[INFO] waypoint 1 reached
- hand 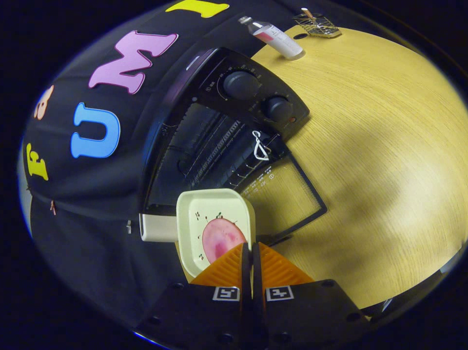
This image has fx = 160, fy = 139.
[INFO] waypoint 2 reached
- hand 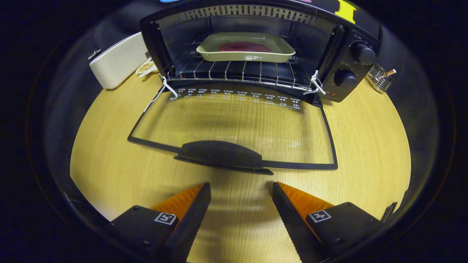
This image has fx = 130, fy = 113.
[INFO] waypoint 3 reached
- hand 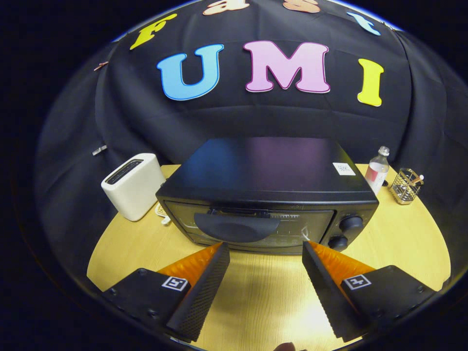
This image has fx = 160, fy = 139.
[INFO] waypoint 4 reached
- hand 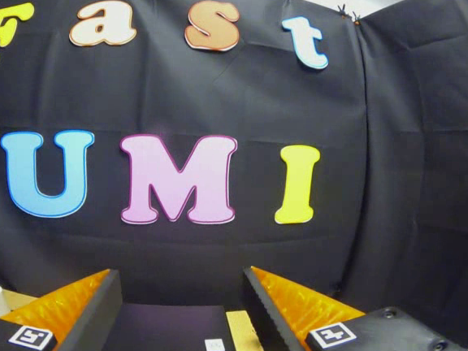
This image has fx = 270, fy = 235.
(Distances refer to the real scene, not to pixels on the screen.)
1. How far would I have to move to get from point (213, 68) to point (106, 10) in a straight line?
Approximately 51.1 centimetres
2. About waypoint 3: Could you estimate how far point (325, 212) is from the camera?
Approximately 15.9 centimetres
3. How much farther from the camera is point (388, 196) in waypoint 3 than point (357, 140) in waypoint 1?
15.5 centimetres
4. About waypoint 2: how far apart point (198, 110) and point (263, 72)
Approximately 14.8 centimetres
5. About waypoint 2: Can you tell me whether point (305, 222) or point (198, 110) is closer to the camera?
Point (305, 222)
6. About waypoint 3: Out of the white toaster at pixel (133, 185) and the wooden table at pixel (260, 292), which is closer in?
The wooden table
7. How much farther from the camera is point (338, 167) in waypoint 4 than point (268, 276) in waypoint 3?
75.8 centimetres
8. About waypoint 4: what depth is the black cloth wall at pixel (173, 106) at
Approximately 82.3 centimetres
